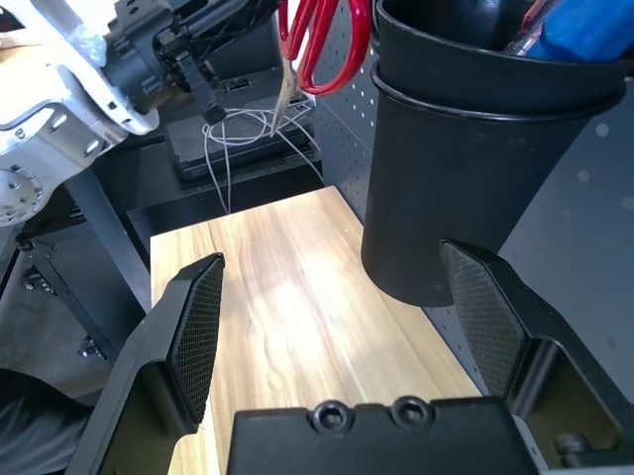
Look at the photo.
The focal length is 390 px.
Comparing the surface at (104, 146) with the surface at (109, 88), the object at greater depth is the surface at (104, 146).
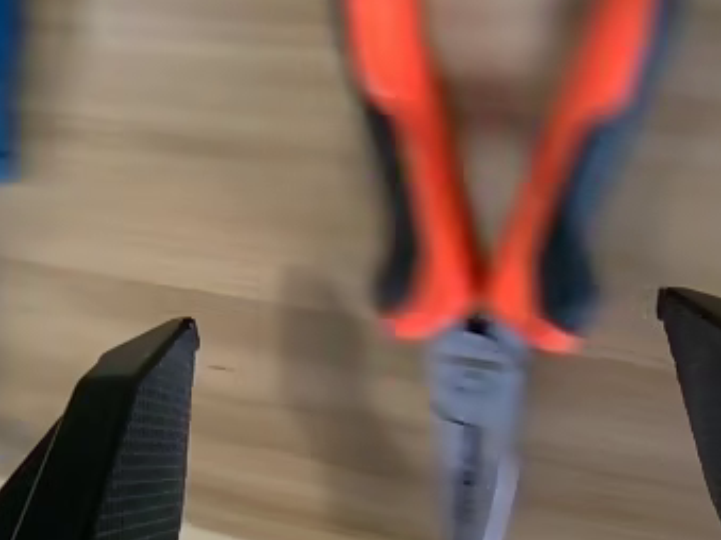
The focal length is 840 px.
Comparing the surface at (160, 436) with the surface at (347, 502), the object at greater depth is the surface at (347, 502).
